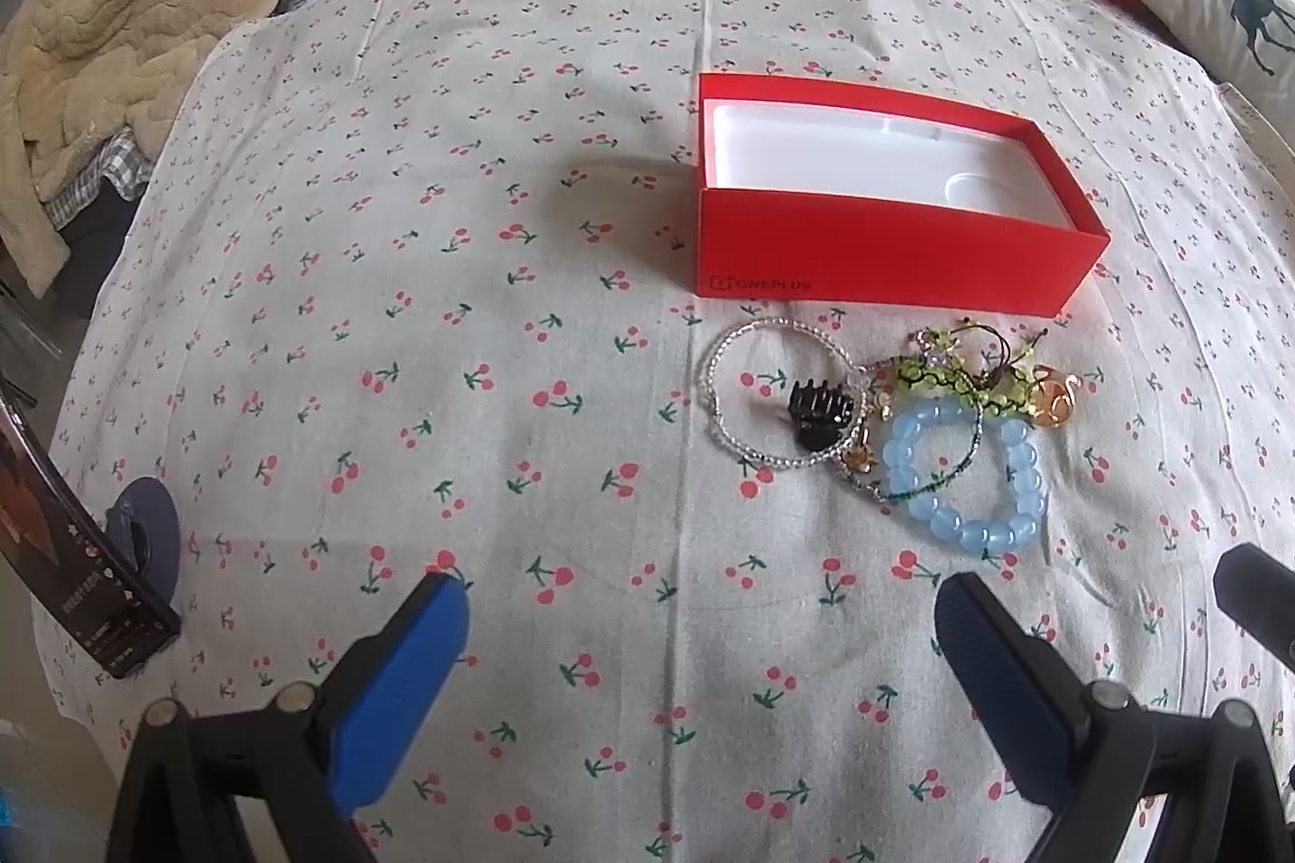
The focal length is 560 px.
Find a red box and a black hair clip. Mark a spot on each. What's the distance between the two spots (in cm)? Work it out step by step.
Red box: at (788, 150), depth: about 22.2 cm
Black hair clip: at (823, 411), depth: about 19.6 cm
Difference across the image: about 11.6 cm
Depth difference = 22.2 - 19.6 = 2.6 cm
Total distance = sqrt(difference across the image^2 + depth difference^2) = sqrt(11.6^2 + 2.6^2) = 11.9 cm
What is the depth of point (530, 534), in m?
0.177
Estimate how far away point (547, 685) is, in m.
0.152
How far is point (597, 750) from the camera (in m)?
0.144
